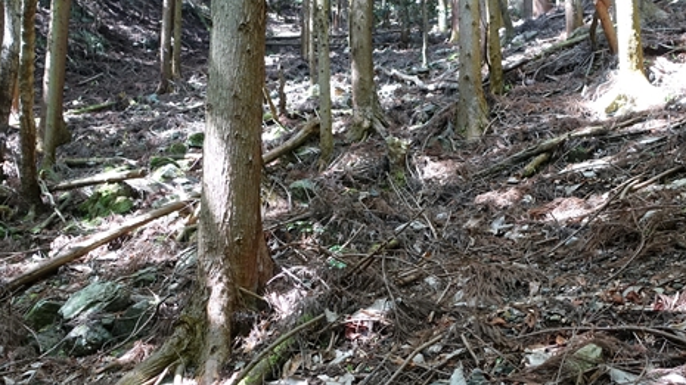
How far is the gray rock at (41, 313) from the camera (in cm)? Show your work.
Endpoints: (24, 322), (62, 302)
Physical size ≈ 37.6 cm
Size in pixels = √((62 - 24)² + (322 - 302)²) = 43 px
Focal length ≈ 600 px
Depth = focal length × physical size / size in pixels = 600 × 37.6 / 43 = 524.7 cm
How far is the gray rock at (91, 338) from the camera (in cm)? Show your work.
Endpoints: (65, 338), (112, 338)
Physical size ≈ 37.3 cm
Size in pixels = 112 - 65 = 47 px
Depth = focal length × physical size / size in pixels = 600 × 37.3 / 47 = 476.2 cm
